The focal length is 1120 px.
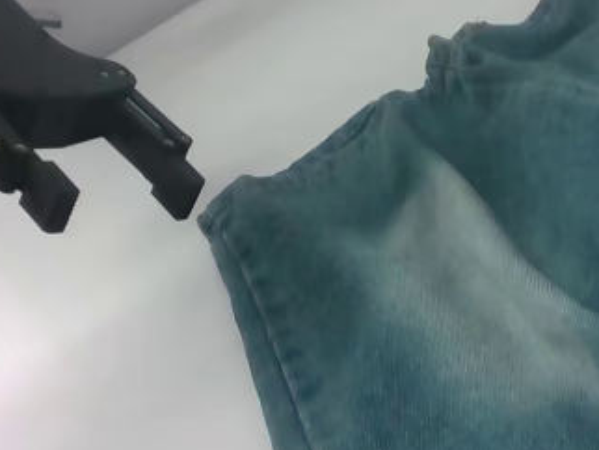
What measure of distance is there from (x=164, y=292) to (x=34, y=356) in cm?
7.1

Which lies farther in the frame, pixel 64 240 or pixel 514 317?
pixel 64 240

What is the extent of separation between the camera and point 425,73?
59.5 cm

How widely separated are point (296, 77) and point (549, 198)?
26.7 cm

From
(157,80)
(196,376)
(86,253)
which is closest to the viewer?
(196,376)

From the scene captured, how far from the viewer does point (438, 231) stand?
466mm

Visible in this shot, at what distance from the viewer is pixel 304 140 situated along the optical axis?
1.961 ft

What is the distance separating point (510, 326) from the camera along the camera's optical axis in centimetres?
39.8

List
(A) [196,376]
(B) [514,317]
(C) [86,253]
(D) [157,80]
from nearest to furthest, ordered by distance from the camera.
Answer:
(B) [514,317] → (A) [196,376] → (C) [86,253] → (D) [157,80]

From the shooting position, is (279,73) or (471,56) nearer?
(471,56)

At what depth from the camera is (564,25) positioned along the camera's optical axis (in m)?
0.539

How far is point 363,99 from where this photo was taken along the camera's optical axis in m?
0.605

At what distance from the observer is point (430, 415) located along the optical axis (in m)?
0.384

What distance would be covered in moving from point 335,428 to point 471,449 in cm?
5.9

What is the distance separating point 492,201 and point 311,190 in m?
0.106

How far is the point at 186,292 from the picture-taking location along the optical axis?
531 mm

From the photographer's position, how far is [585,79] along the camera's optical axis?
0.480 meters

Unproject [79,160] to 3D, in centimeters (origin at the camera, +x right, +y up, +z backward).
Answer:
(-14.0, 4.1, -72.5)

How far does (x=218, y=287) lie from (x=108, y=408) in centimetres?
7.5

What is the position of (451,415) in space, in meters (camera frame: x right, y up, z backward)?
(0.051, -0.065, -0.379)

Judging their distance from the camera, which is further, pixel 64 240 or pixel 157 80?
pixel 157 80

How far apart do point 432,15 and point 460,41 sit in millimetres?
108

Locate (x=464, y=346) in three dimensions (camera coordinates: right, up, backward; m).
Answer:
(0.059, -0.044, -0.403)
